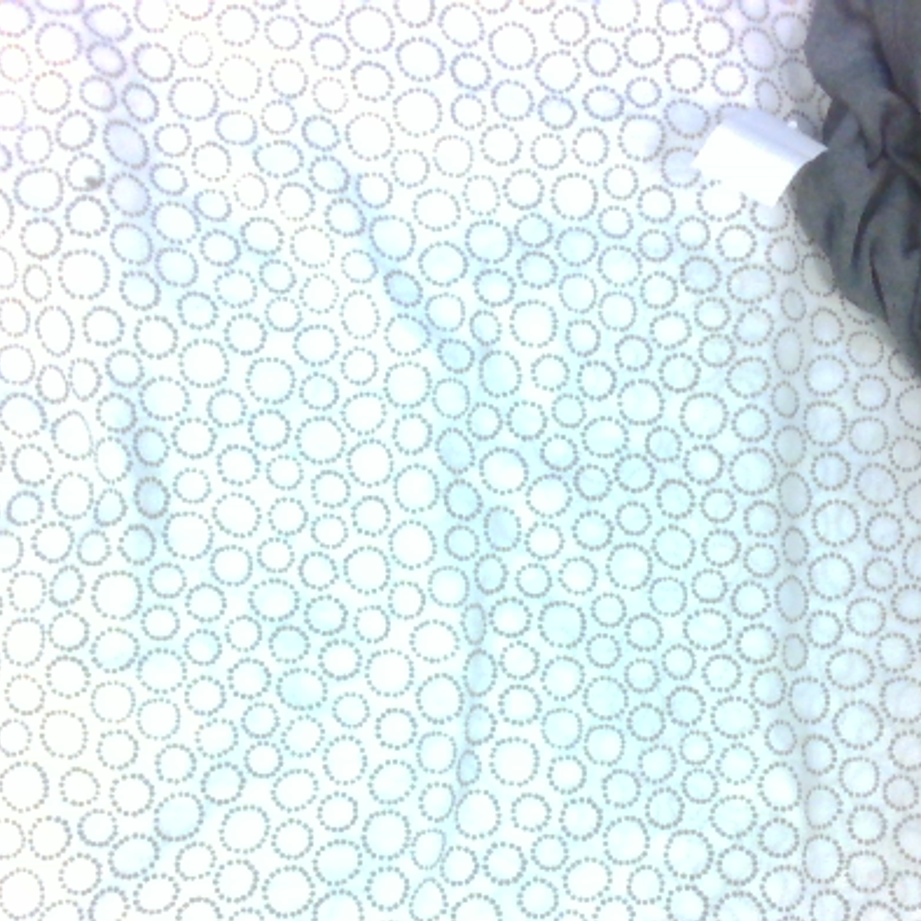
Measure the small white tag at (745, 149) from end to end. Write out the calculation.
Physical span ~ 3.5 cm
Edges: (709, 131), (795, 174)
Span in pixels = sqrt((795 - 709)**2 + (174 - 131)**2) = 96 px
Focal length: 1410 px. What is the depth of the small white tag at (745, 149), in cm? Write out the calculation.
Depth = focal length * physical span / span in pixels = 1410 * 3.5 / 96 = 51.4 cm
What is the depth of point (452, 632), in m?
0.511
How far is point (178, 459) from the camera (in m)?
0.514
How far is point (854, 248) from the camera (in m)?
0.495
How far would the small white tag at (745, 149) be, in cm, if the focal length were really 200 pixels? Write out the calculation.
Depth = focal length * physical span / span in pixels = 200 * 3.5 / 96 = 7.3 cm
